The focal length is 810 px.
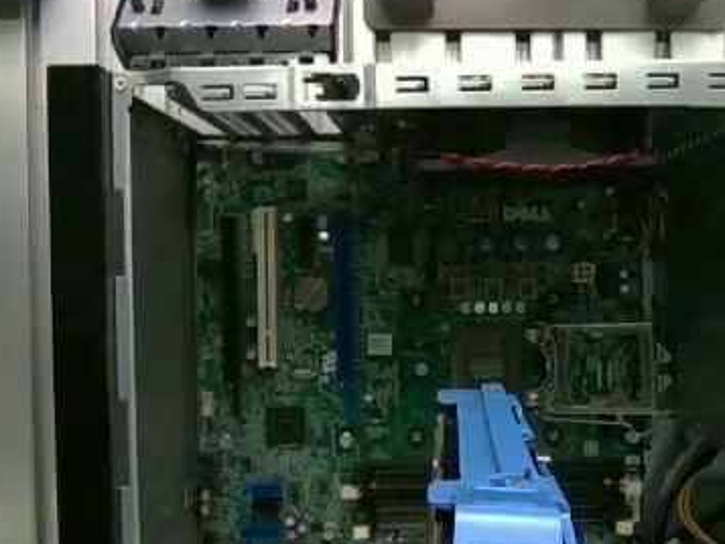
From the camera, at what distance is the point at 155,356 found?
1.249 feet

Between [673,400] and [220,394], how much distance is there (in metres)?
0.240

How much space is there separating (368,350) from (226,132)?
13.7 centimetres

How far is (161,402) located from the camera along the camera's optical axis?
390 millimetres

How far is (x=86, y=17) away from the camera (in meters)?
0.468

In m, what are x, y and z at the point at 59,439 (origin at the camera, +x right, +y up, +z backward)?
(-0.106, -0.059, -0.293)

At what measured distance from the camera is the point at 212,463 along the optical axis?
43.8 cm

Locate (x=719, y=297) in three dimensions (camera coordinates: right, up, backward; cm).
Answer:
(15.3, -1.1, -33.1)

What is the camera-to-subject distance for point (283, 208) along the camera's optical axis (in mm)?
440

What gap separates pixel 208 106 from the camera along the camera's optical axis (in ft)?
0.939

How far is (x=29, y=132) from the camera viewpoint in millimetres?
472

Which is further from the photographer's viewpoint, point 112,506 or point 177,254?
point 177,254

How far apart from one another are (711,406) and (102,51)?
375mm

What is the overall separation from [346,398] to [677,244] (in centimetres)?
19.2

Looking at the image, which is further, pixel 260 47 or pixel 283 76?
pixel 260 47

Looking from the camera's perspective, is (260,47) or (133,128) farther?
(260,47)

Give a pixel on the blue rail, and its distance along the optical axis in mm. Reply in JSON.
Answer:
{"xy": [502, 528], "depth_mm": 121}

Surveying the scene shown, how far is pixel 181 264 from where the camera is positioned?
0.425m
